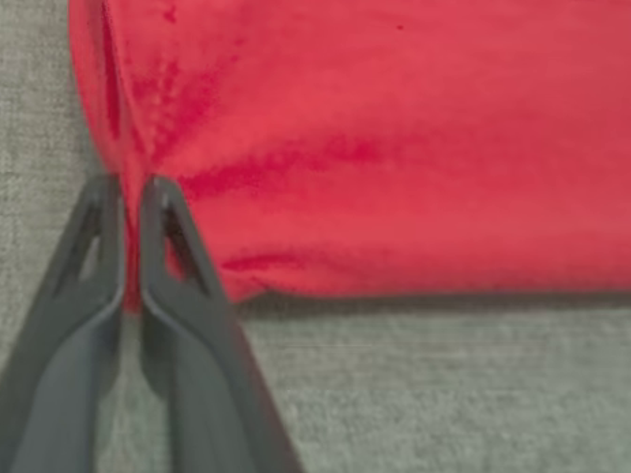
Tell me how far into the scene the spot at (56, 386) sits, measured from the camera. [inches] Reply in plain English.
Looking through the camera, the spot at (56, 386) is about 2.6 in away.
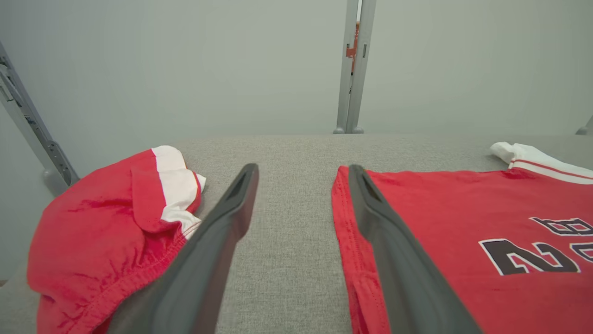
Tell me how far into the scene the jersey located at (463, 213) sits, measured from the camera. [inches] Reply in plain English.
Looking through the camera, the jersey located at (463, 213) is about 9.9 in away.
